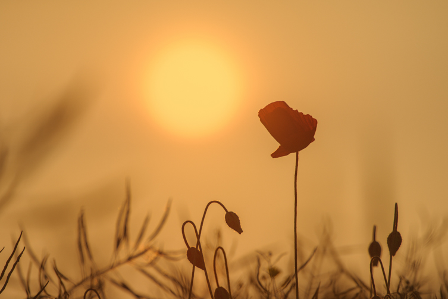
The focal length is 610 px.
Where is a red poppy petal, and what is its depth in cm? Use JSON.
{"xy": [279, 123], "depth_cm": 60.8}
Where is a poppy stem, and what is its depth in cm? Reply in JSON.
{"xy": [295, 242], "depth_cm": 50.8}
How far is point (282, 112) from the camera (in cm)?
60.6
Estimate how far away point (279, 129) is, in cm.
60.7
